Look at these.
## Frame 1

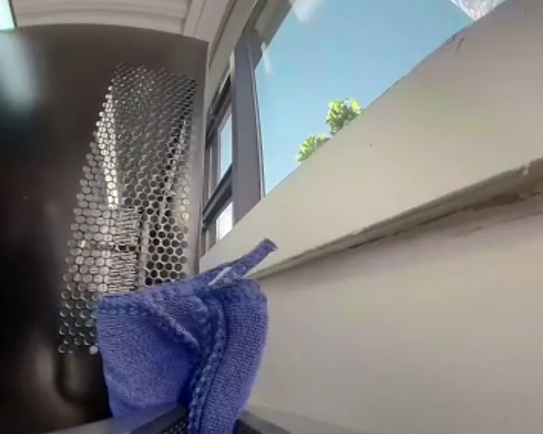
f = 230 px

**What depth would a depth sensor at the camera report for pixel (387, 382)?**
146 mm

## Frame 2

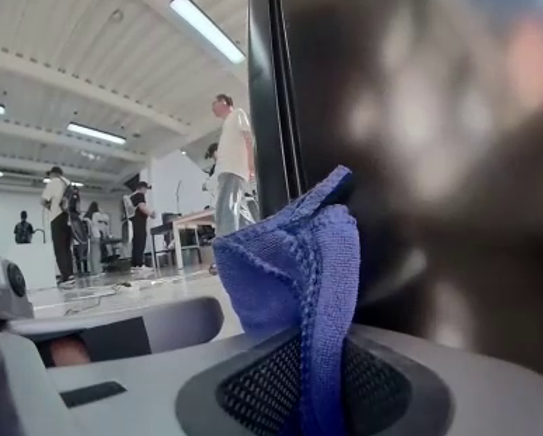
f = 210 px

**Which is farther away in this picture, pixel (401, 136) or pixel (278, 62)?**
pixel (278, 62)

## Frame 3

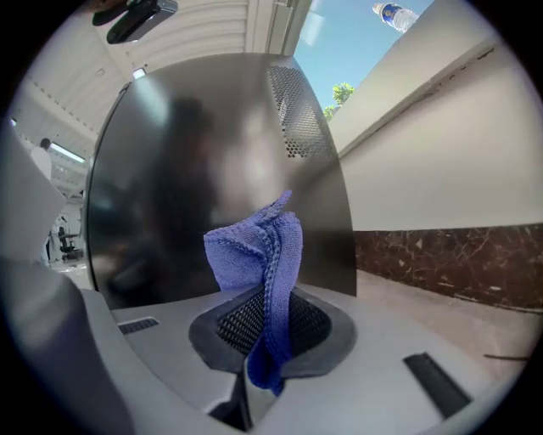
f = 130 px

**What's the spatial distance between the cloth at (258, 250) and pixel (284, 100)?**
182 mm

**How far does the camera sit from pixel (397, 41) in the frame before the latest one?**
87 mm

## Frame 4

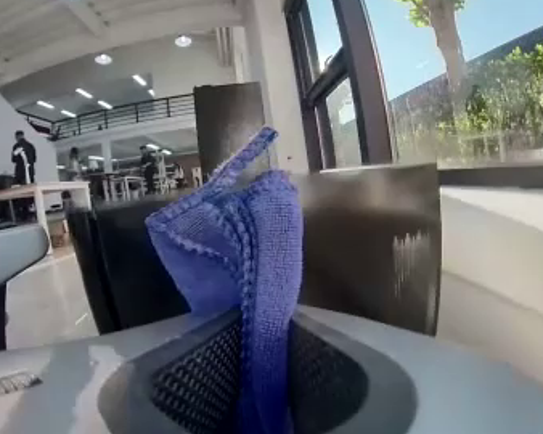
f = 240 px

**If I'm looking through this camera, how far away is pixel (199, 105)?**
1286 mm

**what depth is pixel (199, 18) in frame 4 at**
2592 mm

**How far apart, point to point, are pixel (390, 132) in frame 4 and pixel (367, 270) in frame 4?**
1005 mm

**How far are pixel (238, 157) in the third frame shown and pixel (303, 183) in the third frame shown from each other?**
71 mm

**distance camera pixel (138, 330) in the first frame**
72 mm

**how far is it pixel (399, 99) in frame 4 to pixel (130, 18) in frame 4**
3679 mm

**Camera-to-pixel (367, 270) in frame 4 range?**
220 mm

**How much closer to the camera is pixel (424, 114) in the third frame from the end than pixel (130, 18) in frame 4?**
2314 mm

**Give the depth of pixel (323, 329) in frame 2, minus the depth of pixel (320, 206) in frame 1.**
-150 mm

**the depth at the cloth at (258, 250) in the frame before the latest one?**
92 mm

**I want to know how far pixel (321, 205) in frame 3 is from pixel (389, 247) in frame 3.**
211 mm

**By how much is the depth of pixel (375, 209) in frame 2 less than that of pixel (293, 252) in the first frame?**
148 mm

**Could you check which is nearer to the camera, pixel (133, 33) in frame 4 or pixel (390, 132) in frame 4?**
pixel (390, 132) in frame 4

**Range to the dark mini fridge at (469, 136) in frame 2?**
71 mm

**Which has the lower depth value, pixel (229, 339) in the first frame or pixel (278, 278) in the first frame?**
pixel (229, 339) in the first frame

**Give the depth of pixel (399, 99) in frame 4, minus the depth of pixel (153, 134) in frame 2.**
-3572 mm

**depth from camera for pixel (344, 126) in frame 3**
240 mm

